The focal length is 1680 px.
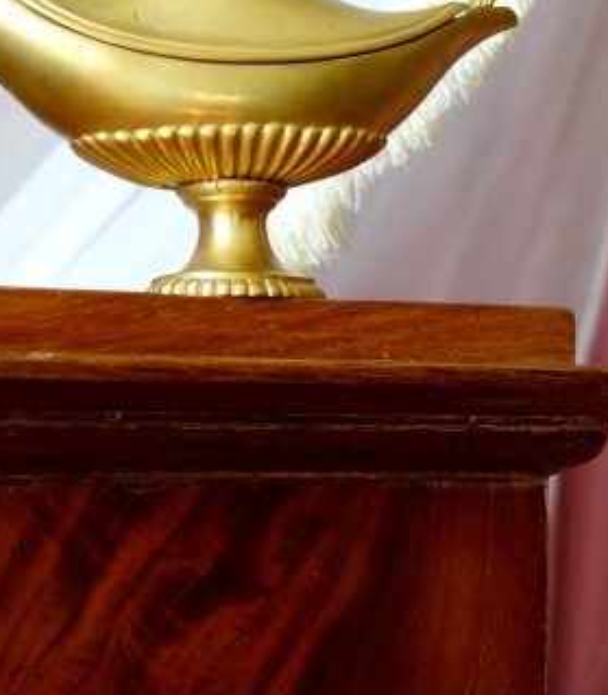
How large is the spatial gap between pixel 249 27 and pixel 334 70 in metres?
0.03

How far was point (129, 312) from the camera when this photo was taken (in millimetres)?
533

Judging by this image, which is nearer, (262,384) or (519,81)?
(262,384)

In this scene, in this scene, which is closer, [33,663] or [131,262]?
[33,663]

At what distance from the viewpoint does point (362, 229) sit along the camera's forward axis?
1092 millimetres

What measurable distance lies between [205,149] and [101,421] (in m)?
0.13

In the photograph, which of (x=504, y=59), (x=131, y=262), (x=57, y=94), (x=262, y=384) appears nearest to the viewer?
(x=262, y=384)

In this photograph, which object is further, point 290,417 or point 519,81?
point 519,81

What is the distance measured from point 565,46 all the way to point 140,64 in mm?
667

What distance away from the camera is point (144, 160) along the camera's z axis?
612 millimetres

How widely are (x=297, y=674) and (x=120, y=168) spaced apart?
7.8 inches

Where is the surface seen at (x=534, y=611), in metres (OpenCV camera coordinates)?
(0.08, 0.09, 0.59)

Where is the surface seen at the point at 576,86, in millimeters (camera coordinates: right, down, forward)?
(197, -189, 1231)

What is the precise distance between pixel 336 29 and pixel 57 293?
0.15 metres

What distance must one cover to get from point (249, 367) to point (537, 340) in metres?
0.12

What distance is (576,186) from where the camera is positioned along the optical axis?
1.25 meters

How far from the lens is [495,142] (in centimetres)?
117

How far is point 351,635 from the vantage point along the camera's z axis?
570 millimetres

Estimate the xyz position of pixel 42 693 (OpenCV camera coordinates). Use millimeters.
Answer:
(-83, 110, 531)

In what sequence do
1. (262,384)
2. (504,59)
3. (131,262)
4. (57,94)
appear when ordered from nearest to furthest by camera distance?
(262,384) < (57,94) < (131,262) < (504,59)

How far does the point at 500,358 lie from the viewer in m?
0.56

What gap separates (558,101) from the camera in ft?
3.93

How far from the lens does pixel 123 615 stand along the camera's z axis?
1.78 ft
